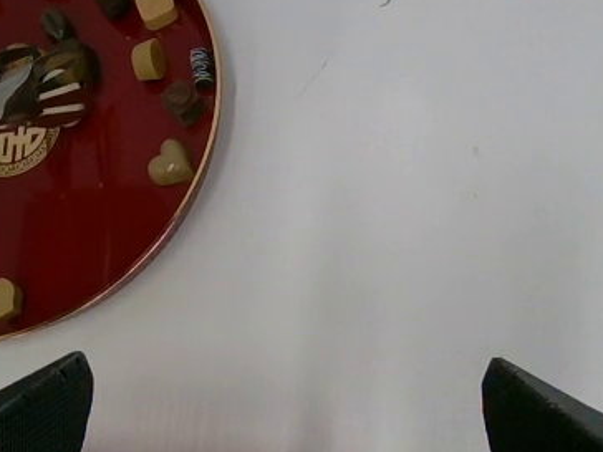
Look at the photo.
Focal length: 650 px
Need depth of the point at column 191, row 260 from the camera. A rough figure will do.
Approximately 0.39 m.
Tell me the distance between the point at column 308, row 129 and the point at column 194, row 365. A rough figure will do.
0.16 m or so.
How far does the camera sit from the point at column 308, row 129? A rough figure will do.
Roughly 0.41 m.
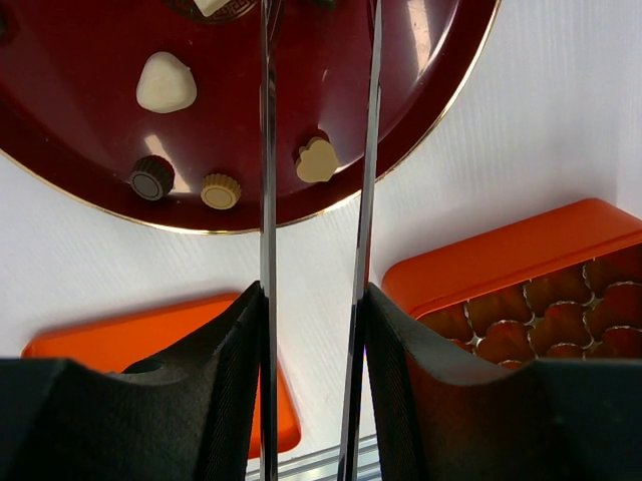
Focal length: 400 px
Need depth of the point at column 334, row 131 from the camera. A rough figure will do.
Approximately 0.25 m.
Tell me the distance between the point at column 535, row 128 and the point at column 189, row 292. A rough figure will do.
0.27 m or so.
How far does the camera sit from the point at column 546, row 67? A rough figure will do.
Roughly 0.24 m.
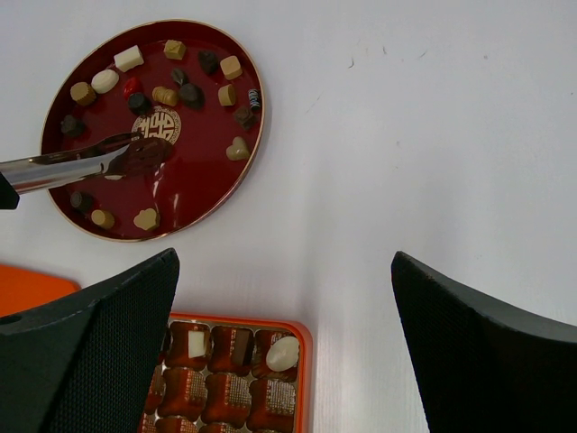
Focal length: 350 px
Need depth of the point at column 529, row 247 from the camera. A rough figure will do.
Approximately 0.34 m.
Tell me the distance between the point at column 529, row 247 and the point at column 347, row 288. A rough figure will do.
0.18 m or so.
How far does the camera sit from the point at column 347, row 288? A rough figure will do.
Roughly 0.37 m.
